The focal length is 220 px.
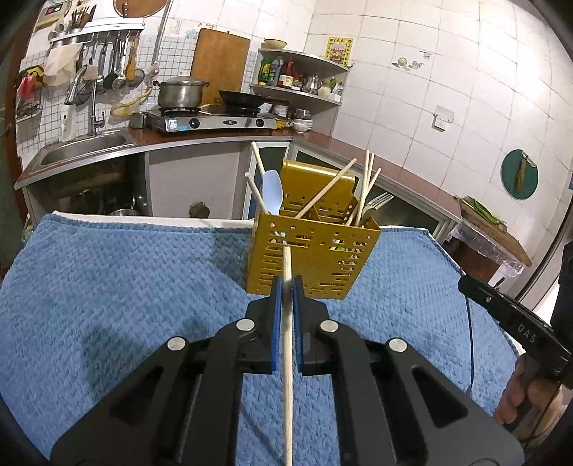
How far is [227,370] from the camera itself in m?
0.056

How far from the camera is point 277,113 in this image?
1.441 metres

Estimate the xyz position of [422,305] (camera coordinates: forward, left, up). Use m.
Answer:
(0.340, -0.255, -0.143)

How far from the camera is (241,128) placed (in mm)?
1149

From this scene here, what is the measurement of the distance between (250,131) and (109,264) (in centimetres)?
109.6

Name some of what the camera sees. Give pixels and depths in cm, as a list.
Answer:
- yellow caddy [312,258]: 26.7 cm
- blue towel [125,286]: 23.5 cm

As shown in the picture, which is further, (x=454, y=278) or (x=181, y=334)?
(x=454, y=278)

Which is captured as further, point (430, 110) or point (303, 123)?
point (303, 123)

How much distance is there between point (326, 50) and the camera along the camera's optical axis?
146.3 centimetres

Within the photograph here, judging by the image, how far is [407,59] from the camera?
43.12 inches

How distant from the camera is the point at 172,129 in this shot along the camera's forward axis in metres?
0.811

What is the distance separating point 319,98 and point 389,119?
0.550m

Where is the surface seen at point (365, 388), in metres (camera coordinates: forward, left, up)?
(0.048, -0.022, -0.045)

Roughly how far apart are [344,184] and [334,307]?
17.7 cm

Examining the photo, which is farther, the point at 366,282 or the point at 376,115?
the point at 376,115

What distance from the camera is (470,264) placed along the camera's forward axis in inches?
37.28

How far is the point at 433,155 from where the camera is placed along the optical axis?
1257 mm

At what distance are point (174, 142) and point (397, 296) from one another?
935mm
